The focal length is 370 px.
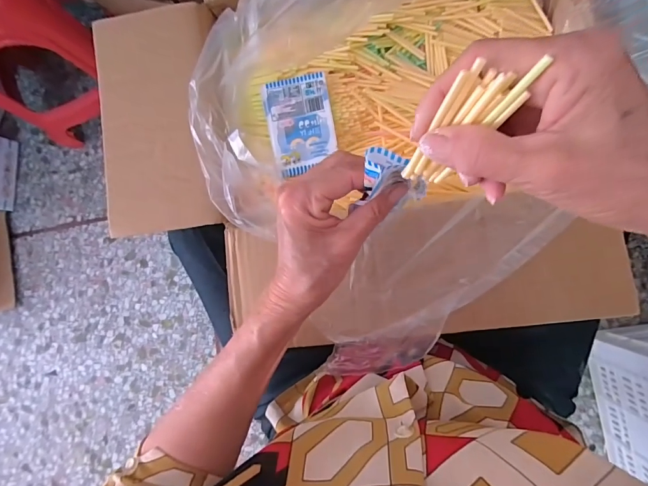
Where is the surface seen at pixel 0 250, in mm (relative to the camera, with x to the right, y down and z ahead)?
(-1059, 26, 1206)

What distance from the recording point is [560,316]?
1.140 ft

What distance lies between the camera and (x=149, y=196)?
39.7 centimetres

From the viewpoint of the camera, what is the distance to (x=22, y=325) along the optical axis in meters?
1.144

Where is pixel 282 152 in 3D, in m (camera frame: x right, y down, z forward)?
(-0.046, -0.101, 0.409)

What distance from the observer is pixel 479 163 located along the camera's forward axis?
6.45 inches

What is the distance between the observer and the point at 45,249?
1.150 m

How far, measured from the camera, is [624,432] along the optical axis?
2.972ft

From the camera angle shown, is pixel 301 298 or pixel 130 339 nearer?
pixel 301 298

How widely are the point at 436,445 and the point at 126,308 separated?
43.90 inches

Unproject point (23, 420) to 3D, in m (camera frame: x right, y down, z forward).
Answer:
(-0.918, 0.542, 1.123)

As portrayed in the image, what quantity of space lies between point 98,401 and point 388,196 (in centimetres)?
122.4

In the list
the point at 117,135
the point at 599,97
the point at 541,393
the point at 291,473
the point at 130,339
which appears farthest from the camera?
the point at 130,339

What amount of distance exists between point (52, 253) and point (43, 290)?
0.384ft

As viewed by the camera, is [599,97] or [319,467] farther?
[319,467]

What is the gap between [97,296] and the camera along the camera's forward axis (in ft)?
3.704

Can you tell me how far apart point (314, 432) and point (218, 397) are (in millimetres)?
86

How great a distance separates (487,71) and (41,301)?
4.537ft

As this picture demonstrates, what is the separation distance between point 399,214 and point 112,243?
1077 mm

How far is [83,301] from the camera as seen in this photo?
1136mm

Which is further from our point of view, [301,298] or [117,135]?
[117,135]

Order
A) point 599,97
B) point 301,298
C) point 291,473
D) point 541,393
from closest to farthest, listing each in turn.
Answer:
point 599,97 < point 291,473 < point 301,298 < point 541,393

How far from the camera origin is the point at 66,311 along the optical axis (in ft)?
3.734
